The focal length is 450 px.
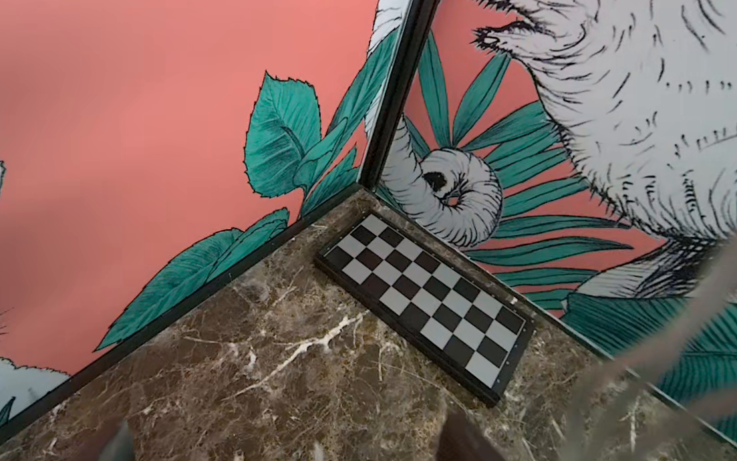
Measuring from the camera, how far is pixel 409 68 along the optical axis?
0.737 meters

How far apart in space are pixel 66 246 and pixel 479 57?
0.595 metres

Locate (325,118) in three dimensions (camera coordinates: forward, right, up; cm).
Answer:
(66.8, -6.9, 16.0)

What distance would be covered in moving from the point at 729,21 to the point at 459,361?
44.8 cm

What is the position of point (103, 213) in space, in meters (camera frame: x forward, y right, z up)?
(0.409, -0.266, 0.015)

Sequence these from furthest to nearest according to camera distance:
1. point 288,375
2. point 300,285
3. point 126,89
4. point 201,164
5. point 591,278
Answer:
1. point 591,278
2. point 300,285
3. point 288,375
4. point 201,164
5. point 126,89

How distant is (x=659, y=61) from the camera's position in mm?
574

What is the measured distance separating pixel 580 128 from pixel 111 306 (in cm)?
63.6

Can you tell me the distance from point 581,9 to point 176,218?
0.549 meters

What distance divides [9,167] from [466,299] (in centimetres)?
57.2

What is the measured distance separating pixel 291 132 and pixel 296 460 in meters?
0.377

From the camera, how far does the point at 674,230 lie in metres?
0.651

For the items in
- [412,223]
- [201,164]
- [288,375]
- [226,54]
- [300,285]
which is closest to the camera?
[226,54]

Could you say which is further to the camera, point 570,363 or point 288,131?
point 570,363

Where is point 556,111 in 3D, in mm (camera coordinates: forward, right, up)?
(661, 248, 156)

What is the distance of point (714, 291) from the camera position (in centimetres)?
65.3

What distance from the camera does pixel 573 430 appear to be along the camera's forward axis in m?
0.620

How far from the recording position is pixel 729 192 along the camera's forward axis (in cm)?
60.0

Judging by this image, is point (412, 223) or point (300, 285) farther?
point (412, 223)

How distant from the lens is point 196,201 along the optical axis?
519mm

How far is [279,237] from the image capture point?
0.721 meters

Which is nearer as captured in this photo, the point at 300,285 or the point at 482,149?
the point at 300,285

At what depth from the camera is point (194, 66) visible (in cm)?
40.9
